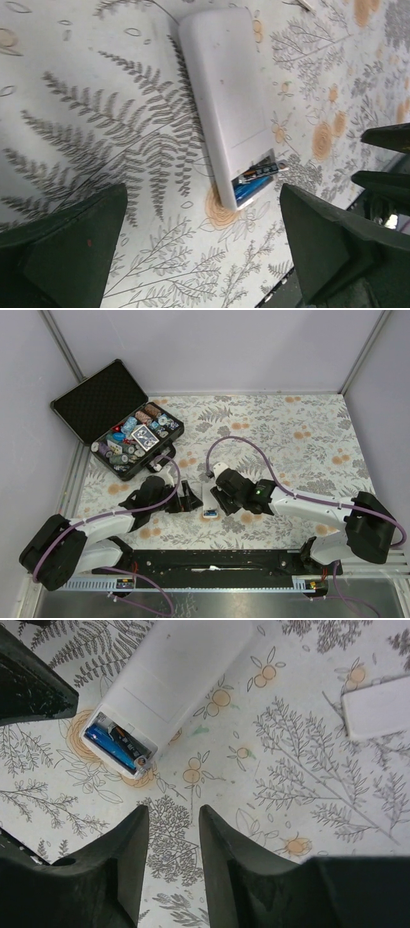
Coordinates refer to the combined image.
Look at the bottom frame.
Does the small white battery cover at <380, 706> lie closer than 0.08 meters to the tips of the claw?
No
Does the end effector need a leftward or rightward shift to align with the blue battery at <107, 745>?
Left
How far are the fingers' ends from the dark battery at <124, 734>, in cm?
Roughly 7.3 centimeters
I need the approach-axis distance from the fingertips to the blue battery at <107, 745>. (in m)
Roughly 0.062 meters
